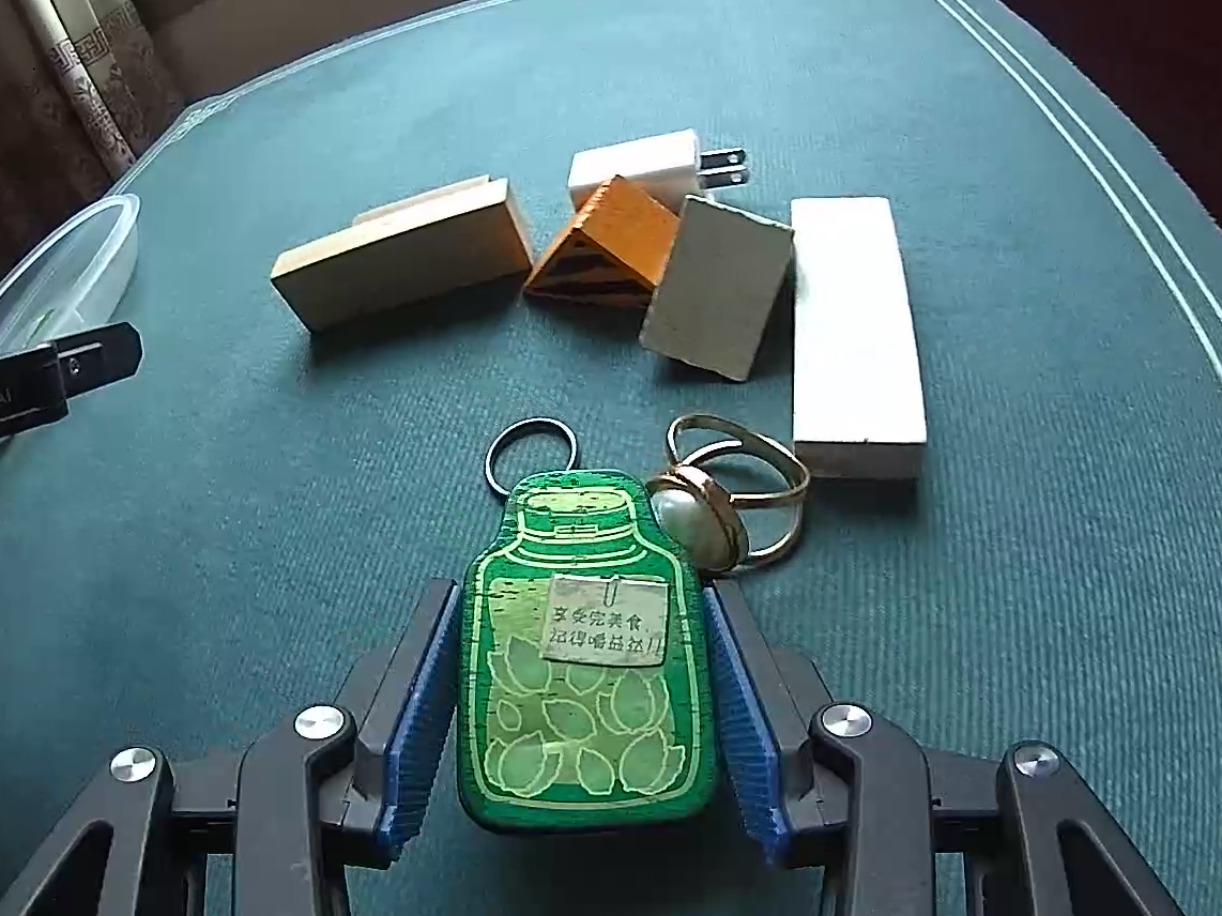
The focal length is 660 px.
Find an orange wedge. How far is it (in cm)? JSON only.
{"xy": [601, 256], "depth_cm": 18.0}
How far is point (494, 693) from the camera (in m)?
0.099
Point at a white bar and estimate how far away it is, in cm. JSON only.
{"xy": [853, 331], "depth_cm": 14.7}
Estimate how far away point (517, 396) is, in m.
0.183
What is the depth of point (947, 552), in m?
0.124
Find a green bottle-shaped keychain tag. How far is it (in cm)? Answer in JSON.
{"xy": [582, 657], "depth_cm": 10.2}
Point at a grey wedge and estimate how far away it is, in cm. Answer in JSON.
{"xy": [719, 299], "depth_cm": 16.2}
